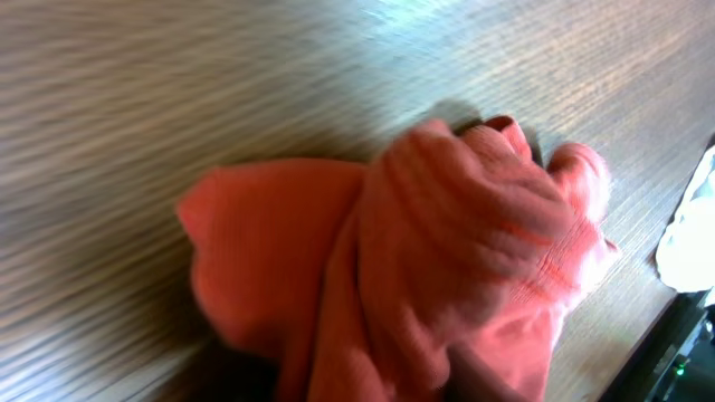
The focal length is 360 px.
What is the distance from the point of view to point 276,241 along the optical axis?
77 millimetres

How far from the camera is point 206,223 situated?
0.241 ft

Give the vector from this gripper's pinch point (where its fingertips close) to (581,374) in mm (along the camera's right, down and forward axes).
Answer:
(185, 109, 200)

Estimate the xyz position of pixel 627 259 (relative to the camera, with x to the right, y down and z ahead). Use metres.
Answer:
(0.199, 0.043, 0.266)

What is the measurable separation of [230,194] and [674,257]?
0.408 meters

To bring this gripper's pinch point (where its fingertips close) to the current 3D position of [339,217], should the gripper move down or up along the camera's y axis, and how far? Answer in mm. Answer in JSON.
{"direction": "up", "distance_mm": 30}

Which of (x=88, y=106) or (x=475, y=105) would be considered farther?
(x=475, y=105)

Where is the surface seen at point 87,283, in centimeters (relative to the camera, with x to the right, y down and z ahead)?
(-5.2, 1.6, 6.9)

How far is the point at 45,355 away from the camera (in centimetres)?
6.9

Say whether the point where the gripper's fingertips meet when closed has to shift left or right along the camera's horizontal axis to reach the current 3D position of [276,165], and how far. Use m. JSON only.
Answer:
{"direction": "left", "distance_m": 0.017}

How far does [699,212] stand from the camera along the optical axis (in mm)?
320

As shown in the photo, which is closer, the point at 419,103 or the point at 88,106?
the point at 88,106

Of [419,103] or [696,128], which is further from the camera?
[696,128]

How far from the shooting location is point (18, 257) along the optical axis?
62 mm

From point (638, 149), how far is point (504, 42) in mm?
151

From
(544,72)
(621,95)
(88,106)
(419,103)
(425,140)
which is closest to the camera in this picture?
(88,106)

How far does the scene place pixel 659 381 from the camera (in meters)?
0.379

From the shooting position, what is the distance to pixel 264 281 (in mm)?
76

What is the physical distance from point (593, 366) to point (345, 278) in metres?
0.334

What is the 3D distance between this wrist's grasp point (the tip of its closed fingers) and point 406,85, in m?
0.067

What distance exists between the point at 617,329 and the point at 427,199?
1.118 ft

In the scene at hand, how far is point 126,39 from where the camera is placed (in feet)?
0.201

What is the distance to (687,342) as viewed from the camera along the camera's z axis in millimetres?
398

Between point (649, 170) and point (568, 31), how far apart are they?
0.506 feet

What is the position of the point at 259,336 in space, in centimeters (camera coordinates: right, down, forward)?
(-2.1, 2.8, 7.6)

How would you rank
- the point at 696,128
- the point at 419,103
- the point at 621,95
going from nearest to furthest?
the point at 419,103, the point at 621,95, the point at 696,128
